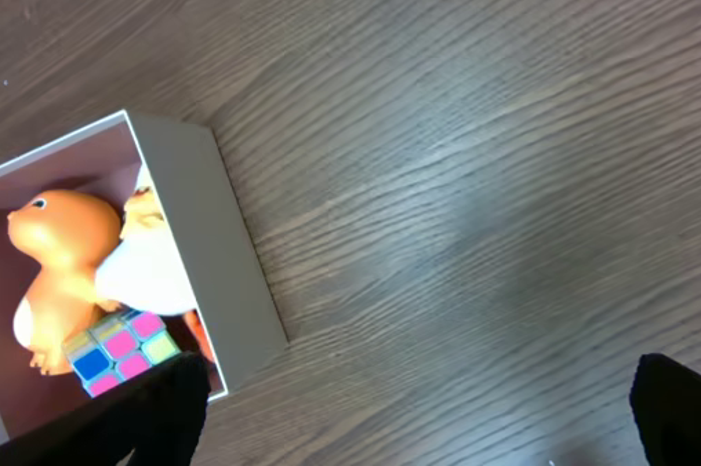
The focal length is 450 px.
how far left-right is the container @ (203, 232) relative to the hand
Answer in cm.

left 14.5 centimetres

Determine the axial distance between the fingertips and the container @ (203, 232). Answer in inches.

8.0 inches

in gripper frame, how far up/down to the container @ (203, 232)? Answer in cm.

down 6.7 centimetres

